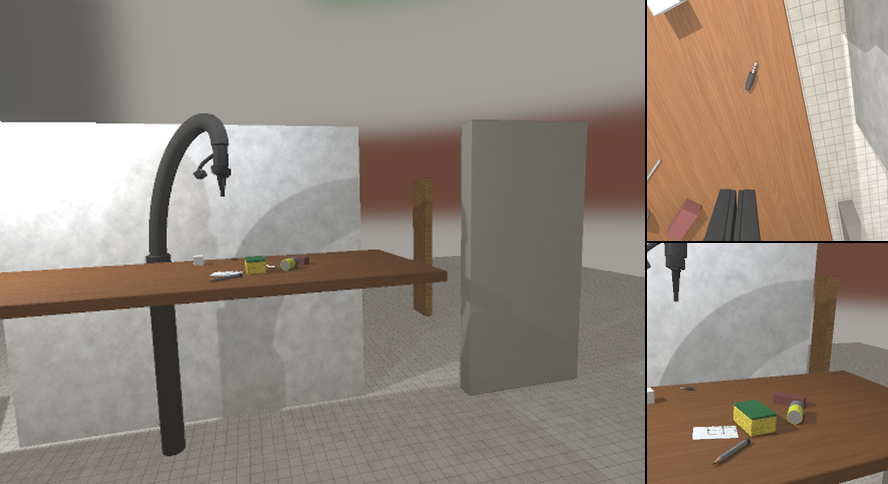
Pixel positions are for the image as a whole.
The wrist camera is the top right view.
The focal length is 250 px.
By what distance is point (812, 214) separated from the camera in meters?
0.433

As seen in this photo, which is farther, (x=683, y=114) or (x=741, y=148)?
(x=741, y=148)

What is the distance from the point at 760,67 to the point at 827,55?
850 mm

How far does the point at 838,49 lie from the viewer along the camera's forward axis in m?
1.079

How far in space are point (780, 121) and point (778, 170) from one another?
0.085 metres

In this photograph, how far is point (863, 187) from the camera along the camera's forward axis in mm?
1442

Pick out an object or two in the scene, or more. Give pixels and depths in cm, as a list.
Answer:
- block (683, 220): 40.7 cm
- plug (751, 77): 30.9 cm

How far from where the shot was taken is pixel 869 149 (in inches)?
52.10

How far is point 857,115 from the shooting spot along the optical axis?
1.194 metres

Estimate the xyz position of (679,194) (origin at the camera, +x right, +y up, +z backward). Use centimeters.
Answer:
(-14.4, -12.1, -41.1)

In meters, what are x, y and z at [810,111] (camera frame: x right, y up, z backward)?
(0.205, 0.042, -1.218)

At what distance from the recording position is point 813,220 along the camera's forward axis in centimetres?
44.0

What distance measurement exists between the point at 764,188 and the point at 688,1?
11.18 inches

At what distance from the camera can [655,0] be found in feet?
0.808

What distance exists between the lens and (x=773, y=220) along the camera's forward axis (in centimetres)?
44.0

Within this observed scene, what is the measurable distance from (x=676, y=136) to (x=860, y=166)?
1.210 meters
